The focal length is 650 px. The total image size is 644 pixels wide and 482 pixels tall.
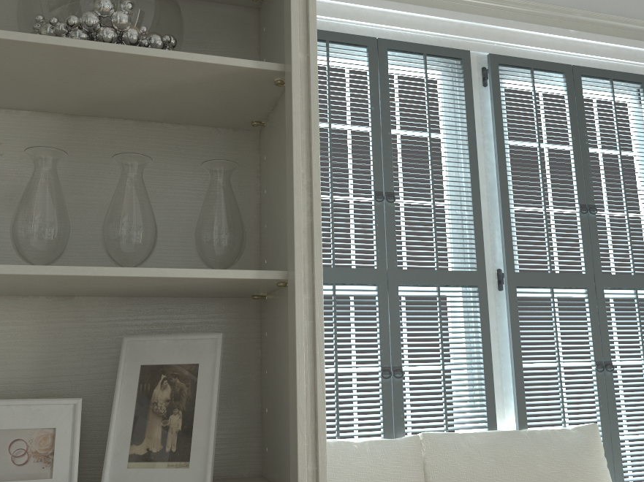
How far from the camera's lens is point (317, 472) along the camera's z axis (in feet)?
3.58

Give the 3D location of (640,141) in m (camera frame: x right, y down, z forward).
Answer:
(1.51, -0.47, 3.08)

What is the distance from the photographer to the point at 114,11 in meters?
1.20

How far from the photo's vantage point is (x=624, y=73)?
304 centimetres

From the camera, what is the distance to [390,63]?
274 cm

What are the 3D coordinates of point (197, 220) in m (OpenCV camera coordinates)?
(-0.25, -0.04, 1.32)

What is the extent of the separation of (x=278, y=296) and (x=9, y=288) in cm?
52

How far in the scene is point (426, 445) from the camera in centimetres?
233

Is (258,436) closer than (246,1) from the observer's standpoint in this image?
Yes

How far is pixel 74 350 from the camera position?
1.36m

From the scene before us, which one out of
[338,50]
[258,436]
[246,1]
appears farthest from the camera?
[338,50]

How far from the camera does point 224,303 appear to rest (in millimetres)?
1475

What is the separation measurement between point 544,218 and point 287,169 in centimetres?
184

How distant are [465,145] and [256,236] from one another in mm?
1510

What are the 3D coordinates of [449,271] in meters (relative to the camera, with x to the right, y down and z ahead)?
(0.50, 0.12, 2.56)

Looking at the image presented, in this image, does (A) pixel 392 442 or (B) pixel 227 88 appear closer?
(B) pixel 227 88

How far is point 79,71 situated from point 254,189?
0.48 m

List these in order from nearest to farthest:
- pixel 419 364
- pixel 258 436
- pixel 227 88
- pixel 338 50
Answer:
pixel 227 88
pixel 258 436
pixel 419 364
pixel 338 50

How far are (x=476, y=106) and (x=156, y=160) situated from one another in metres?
1.74

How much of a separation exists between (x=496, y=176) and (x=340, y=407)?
3.84 ft

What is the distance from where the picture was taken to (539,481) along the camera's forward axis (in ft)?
7.69

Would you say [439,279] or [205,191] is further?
[439,279]

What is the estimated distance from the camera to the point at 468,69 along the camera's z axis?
2.77m
